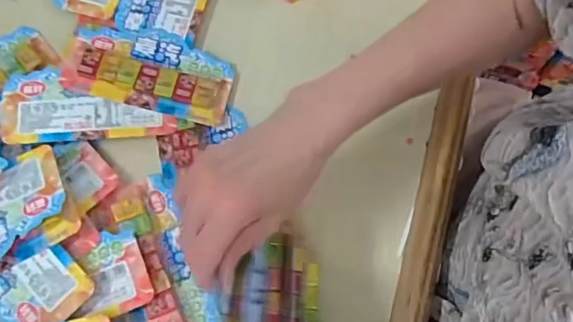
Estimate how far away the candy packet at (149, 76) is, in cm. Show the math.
Edges: (69, 48), (233, 94)
True size: about 15.3 cm
Size in the image = sqrt((233 - 69)^2 + (94 - 48)^2) = 170 px
Focal length: about 510 px
Distance from the camera = focal length * true size / size in the image = 510 * 15.3 / 170 = 45.9 cm
